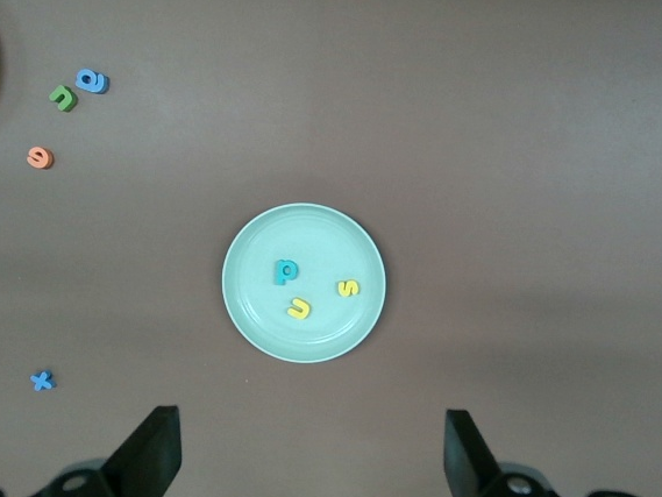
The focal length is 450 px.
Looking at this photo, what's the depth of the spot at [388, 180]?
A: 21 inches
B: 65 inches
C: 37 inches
A
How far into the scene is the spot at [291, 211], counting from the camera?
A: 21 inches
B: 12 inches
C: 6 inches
A
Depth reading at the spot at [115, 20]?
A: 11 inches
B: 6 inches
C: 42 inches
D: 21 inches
D
